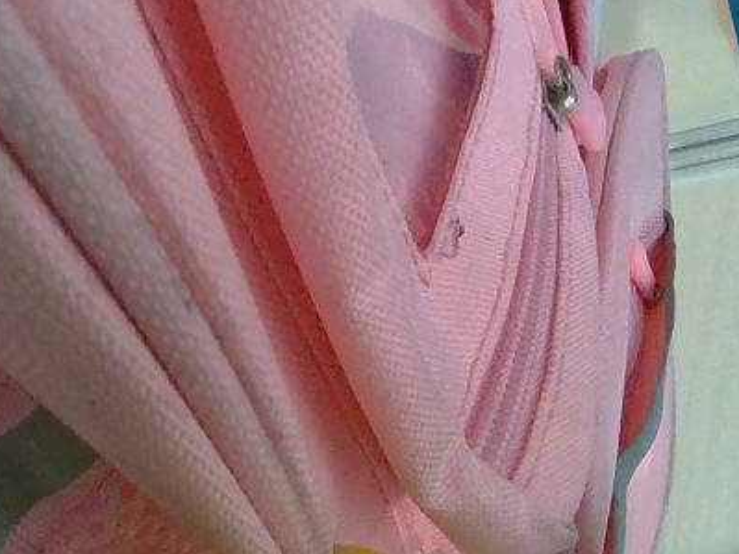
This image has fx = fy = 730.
Is pixel <200, 464> farther from the camera than pixel <651, 10>, or is it the other way around? Answer: Pixel <651, 10>.
Is pixel <149, 391> farther from the camera than pixel <712, 484>, or is it the other way around? Answer: Pixel <712, 484>.
Pixel <738, 8> — depth? Answer: 23.2 in.
Tell me the distance between the camera and pixel <708, 464>. Answer: 26.4 in.
What is the true 3D distance from pixel <149, 391> to pixel <651, 10>? Answer: 24.3 in.
